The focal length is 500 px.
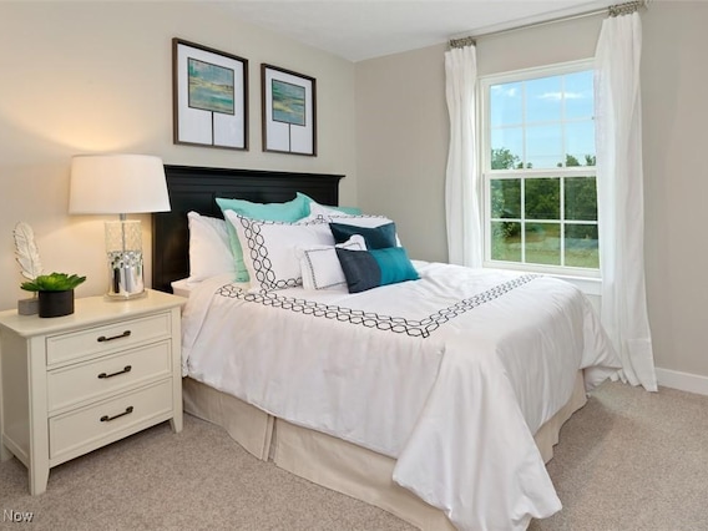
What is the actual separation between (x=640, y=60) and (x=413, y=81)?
1656 mm

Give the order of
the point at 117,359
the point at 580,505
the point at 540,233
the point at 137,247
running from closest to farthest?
the point at 580,505 < the point at 117,359 < the point at 137,247 < the point at 540,233

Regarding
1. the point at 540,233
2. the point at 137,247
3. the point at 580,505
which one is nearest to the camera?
the point at 580,505

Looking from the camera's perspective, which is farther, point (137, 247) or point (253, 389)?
point (137, 247)

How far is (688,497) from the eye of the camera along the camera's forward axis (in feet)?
6.40

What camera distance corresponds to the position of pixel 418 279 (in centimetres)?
283

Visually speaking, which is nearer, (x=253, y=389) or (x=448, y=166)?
(x=253, y=389)

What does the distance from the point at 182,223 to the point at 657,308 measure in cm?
302

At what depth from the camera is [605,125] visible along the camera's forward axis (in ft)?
10.3

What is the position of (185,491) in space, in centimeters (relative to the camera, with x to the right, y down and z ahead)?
(-69, 92, 205)

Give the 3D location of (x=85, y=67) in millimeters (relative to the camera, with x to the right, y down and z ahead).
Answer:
(-1405, -1034, 2635)

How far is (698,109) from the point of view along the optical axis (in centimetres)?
290

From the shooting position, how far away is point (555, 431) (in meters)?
2.32

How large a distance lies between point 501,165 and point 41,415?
10.7ft

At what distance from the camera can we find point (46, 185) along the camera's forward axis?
2.50 m

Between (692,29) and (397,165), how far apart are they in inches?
85.2

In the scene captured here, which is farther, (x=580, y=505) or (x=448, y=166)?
(x=448, y=166)

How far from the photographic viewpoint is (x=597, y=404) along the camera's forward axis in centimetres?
286

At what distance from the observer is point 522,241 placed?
374cm

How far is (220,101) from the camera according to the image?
3290 millimetres

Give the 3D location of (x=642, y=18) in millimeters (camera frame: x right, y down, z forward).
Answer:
(1774, -1521, 3033)

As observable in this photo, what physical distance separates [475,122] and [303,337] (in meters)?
2.45

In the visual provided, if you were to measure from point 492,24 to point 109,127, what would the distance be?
8.58 feet
